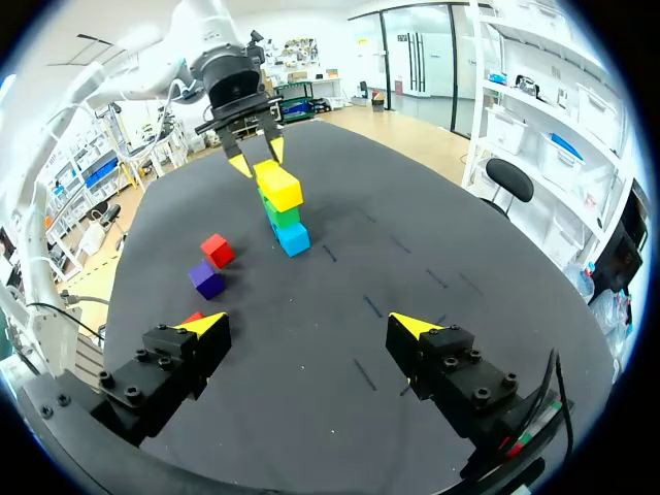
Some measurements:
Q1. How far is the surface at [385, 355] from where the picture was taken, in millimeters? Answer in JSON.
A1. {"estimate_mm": 173}

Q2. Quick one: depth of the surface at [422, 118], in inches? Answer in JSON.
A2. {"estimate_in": 122.2}

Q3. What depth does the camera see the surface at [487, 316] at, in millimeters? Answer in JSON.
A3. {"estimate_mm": 174}

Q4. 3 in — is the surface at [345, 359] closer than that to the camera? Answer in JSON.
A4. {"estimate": false}

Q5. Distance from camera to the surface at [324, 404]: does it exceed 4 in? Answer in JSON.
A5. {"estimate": true}

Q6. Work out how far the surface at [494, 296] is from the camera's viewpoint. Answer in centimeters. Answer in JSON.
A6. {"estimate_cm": 18.8}

